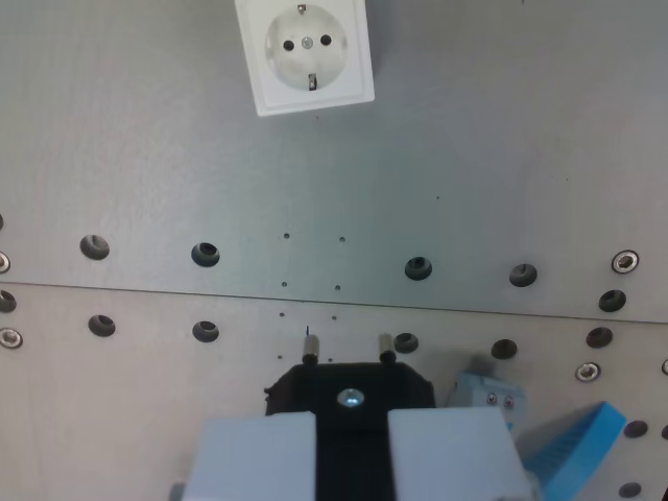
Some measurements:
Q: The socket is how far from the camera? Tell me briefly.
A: The socket sits about 0.322 m away.
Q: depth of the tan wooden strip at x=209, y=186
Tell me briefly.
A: No tan wooden strip in view, so I can't say.
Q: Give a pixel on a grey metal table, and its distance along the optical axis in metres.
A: x=501, y=156, 0.386 m
